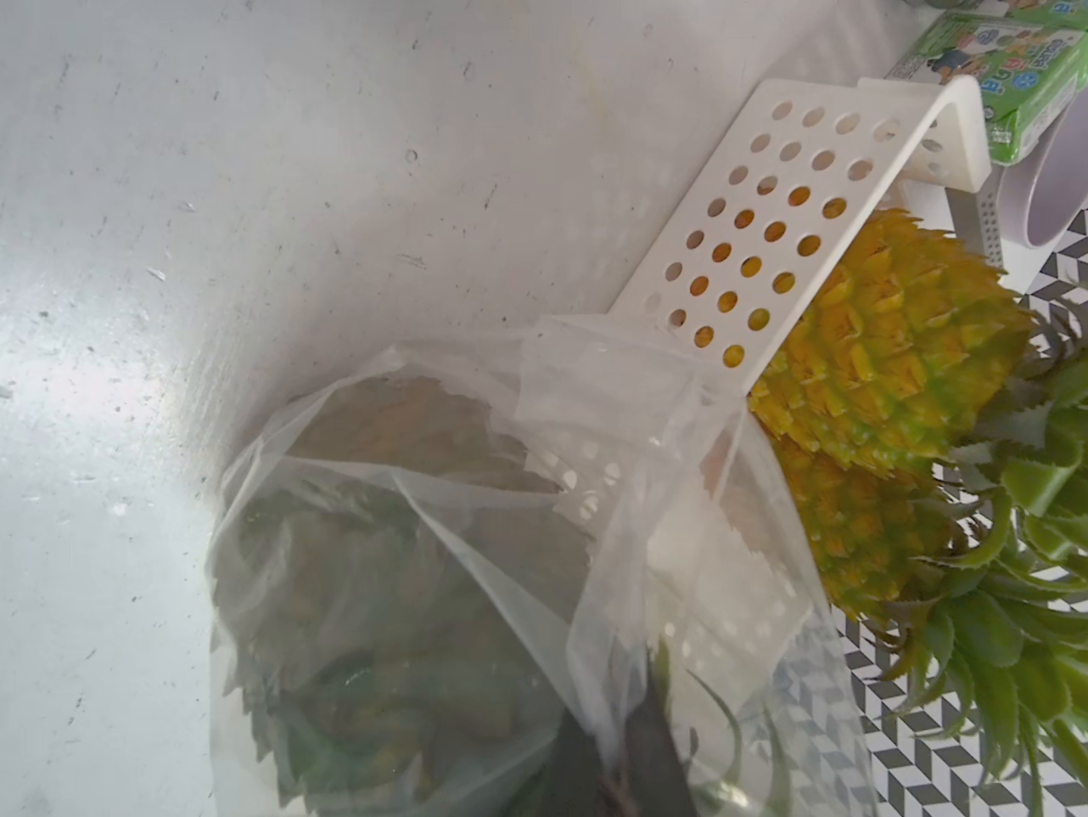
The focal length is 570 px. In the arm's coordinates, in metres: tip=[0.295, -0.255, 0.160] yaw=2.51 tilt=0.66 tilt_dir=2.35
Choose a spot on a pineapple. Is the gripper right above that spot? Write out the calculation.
Pineapple: pixel (907, 340)
Going straight down, the gripper lands at: (322, 324)
Error right in the image ~ 0.160 m
Error up in the image ~ -0.013 m
Image right, in the arm's axes = (cos(yaw), sin(yaw)) = (cos(2.51), sin(2.51)) = (-0.807, 0.590)
Image up, in the arm's axes = (-sin(yaw), cos(yaw)) = (-0.590, -0.807)
Move = error right * image right + error up * image up = 0.160 * (-0.807, 0.590) + (-0.013) * (-0.590, -0.807) = (-0.121, 0.105) m
Goal = tip + move = (0.295, -0.255) + (-0.121, 0.105) = (0.174, -0.150) m
Distance to move = sqrt((-0.121)**2 + 0.105**2) = 0.160 m
Lined up (within 0.02 m)? 0.160 >= 0.02, so no
